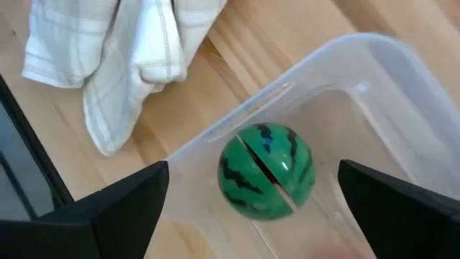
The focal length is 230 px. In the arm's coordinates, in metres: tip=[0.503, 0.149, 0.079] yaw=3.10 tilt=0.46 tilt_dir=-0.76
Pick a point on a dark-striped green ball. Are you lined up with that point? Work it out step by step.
Dark-striped green ball: at (267, 171)
Spot straight below the gripper: (265, 163)
Gap right in the image ≈ 0.001 m
Gap up in the image ≈ -0.004 m
Image right, in the arm's axes = (cos(yaw), sin(yaw)) = (cos(3.10), sin(3.10)) = (-0.999, 0.042)
Image up, in the arm's axes = (-sin(yaw), cos(yaw)) = (-0.042, -0.999)
Move = gap right × image right + gap up × image up = 0.001 × (-0.999, 0.042) + (-0.004) × (-0.042, -0.999) = (-0.001, 0.004) m
Goal = tip + move = (0.503, 0.149) + (-0.001, 0.004) = (0.502, 0.153) m
Distance to move = √((-0.001)² + 0.004²) = 0.004 m
Lined up (within 0.02 m)? 0.004 < 0.02, so yes
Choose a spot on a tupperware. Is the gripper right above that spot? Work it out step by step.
Tupperware: at (374, 65)
Spot straight below the gripper: (265, 163)
Gap right in the image ≈ 0.061 m
Gap up in the image ≈ 0.062 m
Image right, in the arm's axes = (cos(yaw), sin(yaw)) = (cos(3.10), sin(3.10)) = (-0.999, 0.042)
Image up, in the arm's axes = (-sin(yaw), cos(yaw)) = (-0.042, -0.999)
Move = gap right × image right + gap up × image up = 0.061 × (-0.999, 0.042) + 0.062 × (-0.042, -0.999) = (-0.064, -0.059) m
Goal = tip + move = (0.503, 0.149) + (-0.064, -0.059) = (0.439, 0.090) m
Distance to move = √((-0.064)² + (-0.059)²) = 0.087 m
Lined up (within 0.02 m)? 0.087 ≥ 0.02, so no
